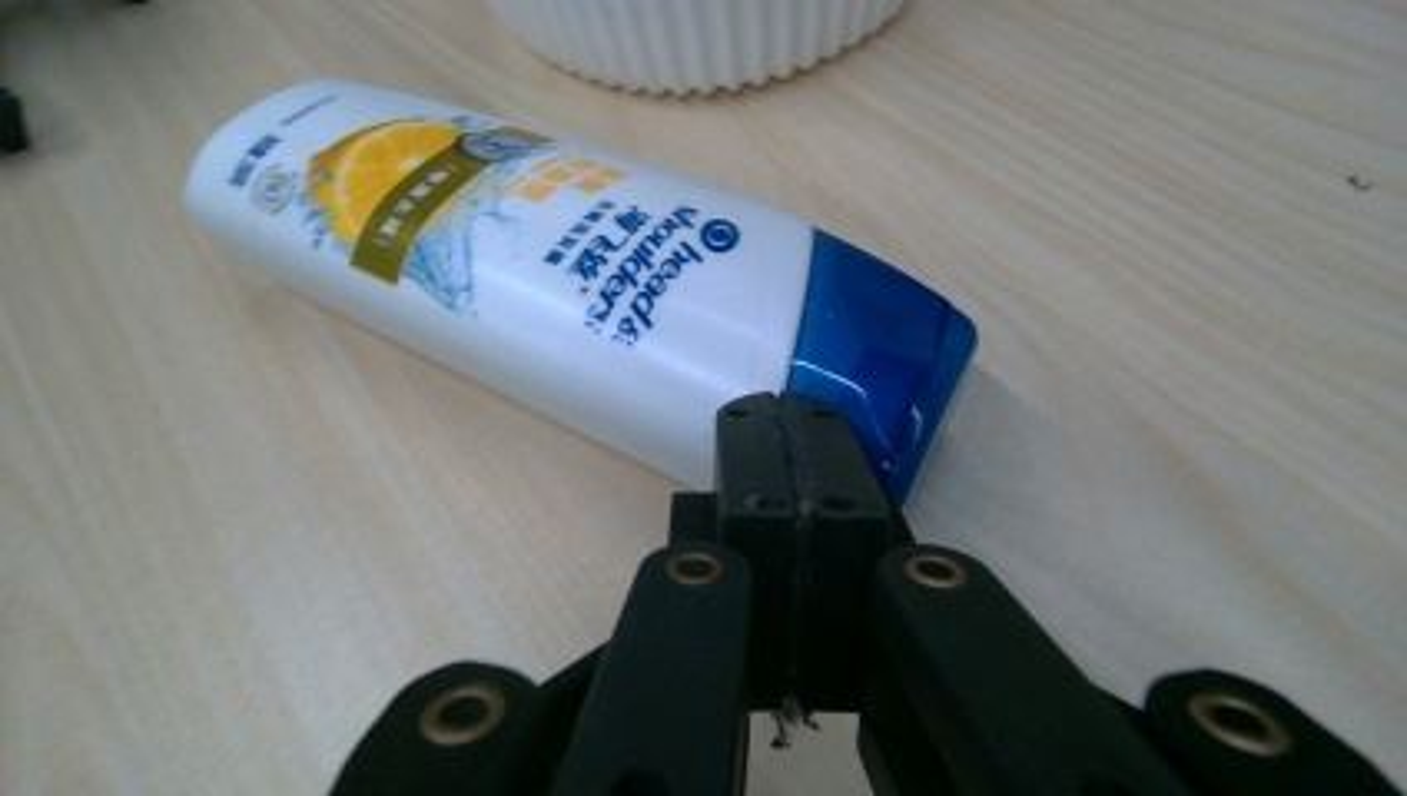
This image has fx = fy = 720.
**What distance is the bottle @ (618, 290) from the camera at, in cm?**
About 12.4 cm.

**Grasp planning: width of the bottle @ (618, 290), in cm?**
Probably around 5.1 cm.

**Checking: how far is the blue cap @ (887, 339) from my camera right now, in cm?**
It's 11.5 cm away.

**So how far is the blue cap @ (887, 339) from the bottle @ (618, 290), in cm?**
Looks like 4.6 cm.

